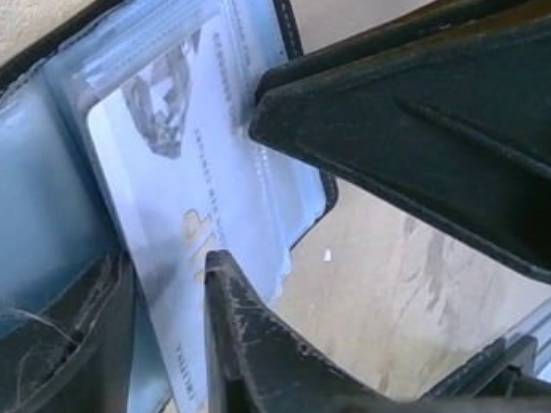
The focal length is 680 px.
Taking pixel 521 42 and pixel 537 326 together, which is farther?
pixel 537 326

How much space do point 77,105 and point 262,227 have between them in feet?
0.26

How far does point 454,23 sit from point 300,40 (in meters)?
0.06

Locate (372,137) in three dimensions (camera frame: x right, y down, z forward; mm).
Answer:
(23, -17, 167)

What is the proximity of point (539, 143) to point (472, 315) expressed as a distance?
308 millimetres

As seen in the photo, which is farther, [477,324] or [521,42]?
[477,324]

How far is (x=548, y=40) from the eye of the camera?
0.15 m

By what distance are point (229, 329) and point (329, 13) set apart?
156 mm

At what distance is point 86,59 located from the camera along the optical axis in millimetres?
135

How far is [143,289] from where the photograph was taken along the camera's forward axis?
0.15 m

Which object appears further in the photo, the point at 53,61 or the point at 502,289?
the point at 502,289

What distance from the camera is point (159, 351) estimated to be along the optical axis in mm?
165

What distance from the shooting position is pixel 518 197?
0.17 meters

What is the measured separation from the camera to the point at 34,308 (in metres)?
0.14

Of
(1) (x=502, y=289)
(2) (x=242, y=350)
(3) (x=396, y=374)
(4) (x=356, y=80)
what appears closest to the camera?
(2) (x=242, y=350)

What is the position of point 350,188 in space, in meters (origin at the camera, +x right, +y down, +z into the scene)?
(0.028, -0.007, 0.267)

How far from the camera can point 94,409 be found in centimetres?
8.7

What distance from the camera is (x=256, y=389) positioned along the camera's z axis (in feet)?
0.25

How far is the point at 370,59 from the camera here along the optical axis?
160 mm

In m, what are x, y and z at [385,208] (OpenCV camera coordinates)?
(0.046, 0.000, 0.300)

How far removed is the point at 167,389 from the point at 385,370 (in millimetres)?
183

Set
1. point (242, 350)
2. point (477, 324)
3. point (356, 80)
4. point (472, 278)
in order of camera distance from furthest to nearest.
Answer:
point (477, 324)
point (472, 278)
point (356, 80)
point (242, 350)

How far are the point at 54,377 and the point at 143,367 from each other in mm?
88
